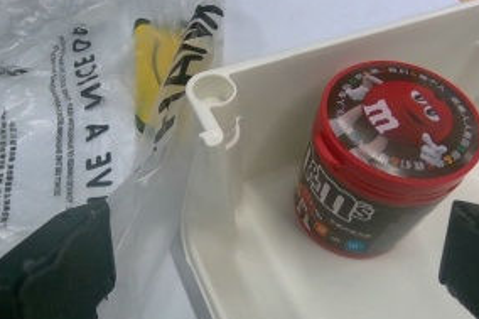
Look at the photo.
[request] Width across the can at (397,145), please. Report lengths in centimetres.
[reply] 6.1
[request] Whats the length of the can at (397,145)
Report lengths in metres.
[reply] 0.090
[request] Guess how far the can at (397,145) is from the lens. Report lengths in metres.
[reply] 0.133
